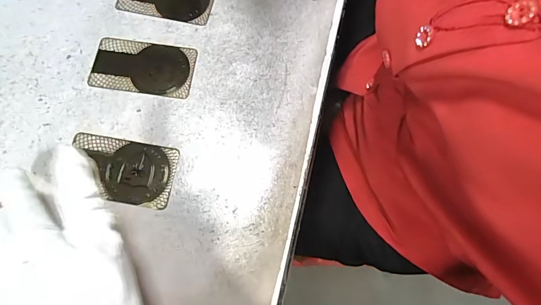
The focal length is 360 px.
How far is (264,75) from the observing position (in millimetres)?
303

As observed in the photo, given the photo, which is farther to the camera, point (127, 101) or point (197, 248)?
point (127, 101)

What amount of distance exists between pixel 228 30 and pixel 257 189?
146 mm

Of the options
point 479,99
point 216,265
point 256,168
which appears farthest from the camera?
point 256,168

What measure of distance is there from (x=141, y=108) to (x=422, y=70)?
0.678ft

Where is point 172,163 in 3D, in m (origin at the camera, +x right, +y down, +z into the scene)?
(-0.077, 0.008, 0.273)

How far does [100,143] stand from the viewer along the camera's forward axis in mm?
274

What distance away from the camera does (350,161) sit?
1.425ft

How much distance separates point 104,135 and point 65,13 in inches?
5.15

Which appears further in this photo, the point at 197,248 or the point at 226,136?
the point at 226,136

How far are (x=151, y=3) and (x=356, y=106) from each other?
24.0 centimetres

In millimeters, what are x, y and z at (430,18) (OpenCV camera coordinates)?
(87, -74, 204)

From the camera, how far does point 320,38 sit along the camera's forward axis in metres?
0.317

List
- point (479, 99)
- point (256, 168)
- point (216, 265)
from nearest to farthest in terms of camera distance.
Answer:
point (479, 99), point (216, 265), point (256, 168)

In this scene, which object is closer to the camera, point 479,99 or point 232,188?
point 479,99

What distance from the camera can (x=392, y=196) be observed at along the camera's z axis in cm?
37.7

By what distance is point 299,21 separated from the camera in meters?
0.322

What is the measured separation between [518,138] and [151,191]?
224 mm

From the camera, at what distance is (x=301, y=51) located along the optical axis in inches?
12.25

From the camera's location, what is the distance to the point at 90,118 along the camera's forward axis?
0.281 m

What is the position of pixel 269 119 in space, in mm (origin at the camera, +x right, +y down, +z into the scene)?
(-1, -27, 290)

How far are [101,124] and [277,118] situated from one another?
14.4cm

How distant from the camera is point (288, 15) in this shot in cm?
32.4
